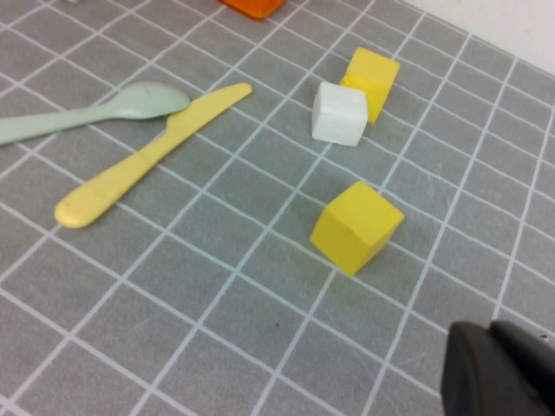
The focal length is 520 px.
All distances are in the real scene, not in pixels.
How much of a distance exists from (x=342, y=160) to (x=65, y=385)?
22.8 centimetres

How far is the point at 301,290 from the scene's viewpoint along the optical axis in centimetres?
30.6

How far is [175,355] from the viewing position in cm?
26.9

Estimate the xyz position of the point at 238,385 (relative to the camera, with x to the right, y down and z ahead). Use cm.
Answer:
(-1.9, 8.4, 26.7)

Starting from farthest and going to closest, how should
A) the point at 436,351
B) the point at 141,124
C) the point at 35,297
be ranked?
the point at 141,124
the point at 436,351
the point at 35,297

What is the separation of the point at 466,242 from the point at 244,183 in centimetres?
15.4

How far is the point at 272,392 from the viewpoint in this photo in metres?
0.268

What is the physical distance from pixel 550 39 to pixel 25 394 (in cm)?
50.8

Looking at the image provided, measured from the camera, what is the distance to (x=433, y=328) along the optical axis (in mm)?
311

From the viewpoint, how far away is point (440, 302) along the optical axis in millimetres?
323

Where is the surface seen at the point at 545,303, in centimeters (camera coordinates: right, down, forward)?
(17.2, 5.4, 34.0)

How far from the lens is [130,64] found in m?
0.388

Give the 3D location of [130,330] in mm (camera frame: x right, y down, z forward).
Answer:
(-75, 57, 271)

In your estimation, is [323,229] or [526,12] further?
[526,12]

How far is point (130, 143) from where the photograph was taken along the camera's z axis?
34.4 cm

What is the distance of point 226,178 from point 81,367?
0.146 m

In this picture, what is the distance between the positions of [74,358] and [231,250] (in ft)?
0.336

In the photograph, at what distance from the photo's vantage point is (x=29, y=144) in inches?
12.84

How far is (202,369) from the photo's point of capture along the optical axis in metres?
0.267

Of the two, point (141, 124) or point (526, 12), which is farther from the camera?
point (526, 12)

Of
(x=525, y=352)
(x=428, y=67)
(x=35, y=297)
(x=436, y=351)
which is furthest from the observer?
(x=428, y=67)

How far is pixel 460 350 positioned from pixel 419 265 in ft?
0.779

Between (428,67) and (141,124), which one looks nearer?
(141,124)
